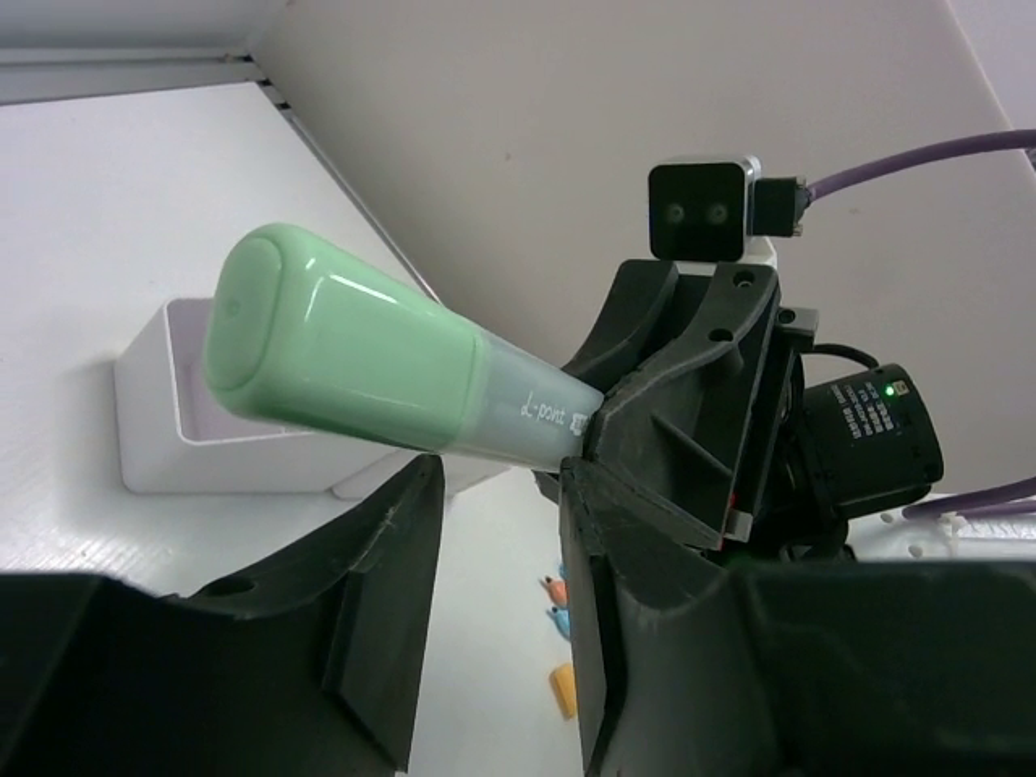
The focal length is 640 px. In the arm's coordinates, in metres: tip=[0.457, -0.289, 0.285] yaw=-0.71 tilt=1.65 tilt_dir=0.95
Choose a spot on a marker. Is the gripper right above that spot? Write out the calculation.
Marker: pixel (348, 358)
Where the gripper would land: (40, 736)
Error right in the picture ≈ -0.054 m, ignoring height (the point only appears right of the landing spot because of the viewpoint)
Error up in the picture ≈ -0.025 m, ignoring height (the point only appears above the landing spot because of the viewpoint)
Picture right, in the arm's axes = (cos(yaw), sin(yaw)) = (cos(-0.71), sin(-0.71)) = (0.758, -0.652)
Picture up, in the arm's axes = (-sin(yaw), cos(yaw)) = (0.652, 0.758)
Move = error right · picture right + error up · picture up = -0.054 · (0.758, -0.652) + (-0.025) · (0.652, 0.758) = (-0.057, 0.016) m
New position = tip + move = (0.457, -0.289) + (-0.057, 0.016) = (0.400, -0.273) m
Length of the move = √((-0.057)² + 0.016²) = 0.059 m
Lined up (within 0.02 m)? 0.059 ≥ 0.02, so no
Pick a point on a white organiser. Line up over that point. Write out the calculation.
White organiser: pixel (154, 424)
Where the gripper would land: (40, 736)
Error right in the picture ≈ -0.032 m, ignoring height (the point only appears right of the landing spot because of the viewpoint)
Error up in the picture ≈ 0.137 m
Picture right, in the arm's axes = (cos(yaw), sin(yaw)) = (cos(-0.71), sin(-0.71)) = (0.758, -0.652)
Picture up, in the arm's axes = (-sin(yaw), cos(yaw)) = (0.652, 0.758)
Move = error right · picture right + error up · picture up = -0.032 · (0.758, -0.652) + 0.137 · (0.652, 0.758) = (0.065, 0.125) m
New position = tip + move = (0.457, -0.289) + (0.065, 0.125) = (0.522, -0.164) m
Length of the move = √(0.065² + 0.125²) = 0.141 m
Already lined up (within 0.02 m)? 0.141 ≥ 0.02, so no
